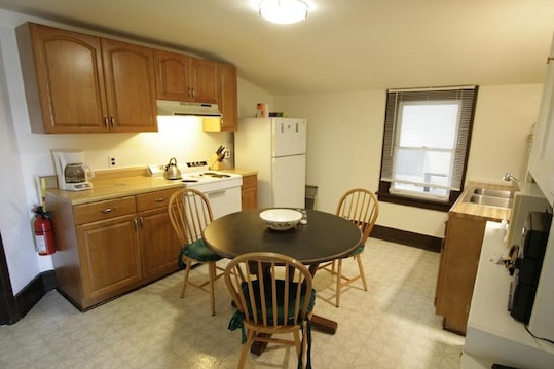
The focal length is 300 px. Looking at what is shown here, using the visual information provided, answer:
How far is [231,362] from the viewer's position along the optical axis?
6.12ft

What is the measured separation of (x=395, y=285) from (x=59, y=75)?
3272 mm

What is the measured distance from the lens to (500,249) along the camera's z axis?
66.1 inches

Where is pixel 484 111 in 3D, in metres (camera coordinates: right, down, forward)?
(2.19, -0.77, 3.07)

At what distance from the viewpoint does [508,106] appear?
294 cm

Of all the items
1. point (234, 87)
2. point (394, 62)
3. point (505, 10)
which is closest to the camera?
point (505, 10)

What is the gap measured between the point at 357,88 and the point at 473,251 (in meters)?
2.48

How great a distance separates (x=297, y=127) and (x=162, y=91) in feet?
5.57

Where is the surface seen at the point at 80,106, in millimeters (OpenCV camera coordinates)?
(-1541, -612, 2492)

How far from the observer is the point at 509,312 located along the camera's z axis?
1.08m

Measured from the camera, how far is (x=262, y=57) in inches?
129

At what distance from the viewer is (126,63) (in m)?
2.72

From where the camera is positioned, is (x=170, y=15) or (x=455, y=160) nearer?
(x=170, y=15)

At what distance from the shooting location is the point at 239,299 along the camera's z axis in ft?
5.19

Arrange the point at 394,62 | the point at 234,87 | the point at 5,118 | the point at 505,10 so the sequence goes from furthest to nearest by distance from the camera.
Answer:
the point at 234,87
the point at 394,62
the point at 5,118
the point at 505,10

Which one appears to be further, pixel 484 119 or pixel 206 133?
pixel 206 133

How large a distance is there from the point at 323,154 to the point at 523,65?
242cm

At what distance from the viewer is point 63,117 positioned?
2.41 meters

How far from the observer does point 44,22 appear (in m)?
2.54

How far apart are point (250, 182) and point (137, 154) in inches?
49.8

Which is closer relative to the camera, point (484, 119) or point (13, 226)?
point (13, 226)

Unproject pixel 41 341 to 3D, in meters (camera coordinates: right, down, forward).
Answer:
(-1.58, 1.07, 2.10)

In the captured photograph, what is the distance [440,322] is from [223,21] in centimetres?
290
